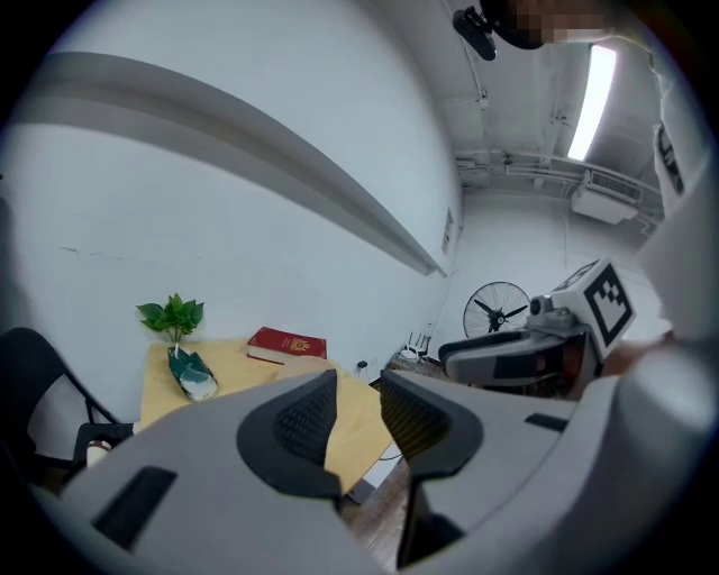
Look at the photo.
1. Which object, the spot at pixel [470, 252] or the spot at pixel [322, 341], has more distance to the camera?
the spot at pixel [470, 252]
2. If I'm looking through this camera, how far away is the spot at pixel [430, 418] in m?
~0.064 m
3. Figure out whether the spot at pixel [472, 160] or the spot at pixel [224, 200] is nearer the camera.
the spot at pixel [224, 200]
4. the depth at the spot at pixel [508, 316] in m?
~1.494 m
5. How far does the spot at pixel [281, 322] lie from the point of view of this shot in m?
~0.730 m
